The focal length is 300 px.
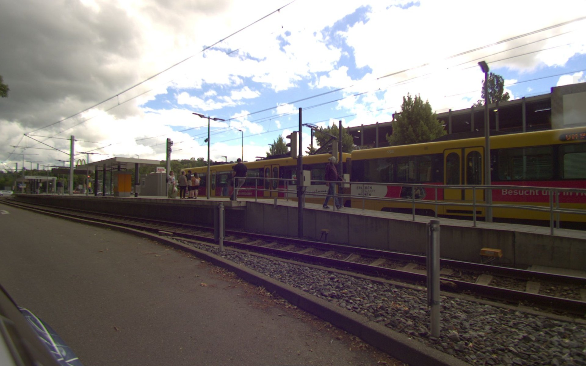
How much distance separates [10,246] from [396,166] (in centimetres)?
1376

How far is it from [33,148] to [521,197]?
4170cm

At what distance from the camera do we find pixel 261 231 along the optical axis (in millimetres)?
11232

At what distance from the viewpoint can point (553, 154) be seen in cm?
1003

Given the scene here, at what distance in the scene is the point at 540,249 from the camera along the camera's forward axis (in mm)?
5955

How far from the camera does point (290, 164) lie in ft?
60.7

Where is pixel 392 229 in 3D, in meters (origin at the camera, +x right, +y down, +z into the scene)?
(2.68, 1.19, 7.88)

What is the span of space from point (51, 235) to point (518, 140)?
16336 millimetres

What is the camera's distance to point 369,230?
27.3ft

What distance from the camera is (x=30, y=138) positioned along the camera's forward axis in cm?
3230

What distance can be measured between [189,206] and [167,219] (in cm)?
326

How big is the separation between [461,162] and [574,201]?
3485 mm

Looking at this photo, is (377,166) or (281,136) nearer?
(377,166)

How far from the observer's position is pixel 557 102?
29.8 meters

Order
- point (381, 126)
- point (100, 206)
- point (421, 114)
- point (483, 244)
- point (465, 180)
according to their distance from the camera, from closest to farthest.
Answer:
point (483, 244), point (465, 180), point (100, 206), point (421, 114), point (381, 126)

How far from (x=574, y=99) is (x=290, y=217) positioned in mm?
34077

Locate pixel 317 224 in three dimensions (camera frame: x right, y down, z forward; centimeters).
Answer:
(91, 131, 955)

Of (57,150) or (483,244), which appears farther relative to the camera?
(57,150)

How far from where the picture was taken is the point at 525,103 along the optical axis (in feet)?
104

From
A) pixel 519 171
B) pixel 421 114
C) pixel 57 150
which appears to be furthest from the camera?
pixel 57 150

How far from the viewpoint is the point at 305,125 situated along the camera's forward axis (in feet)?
61.1

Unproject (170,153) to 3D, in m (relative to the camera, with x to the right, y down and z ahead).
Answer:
(-12.73, -2.94, 32.73)

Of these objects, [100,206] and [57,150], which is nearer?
[100,206]
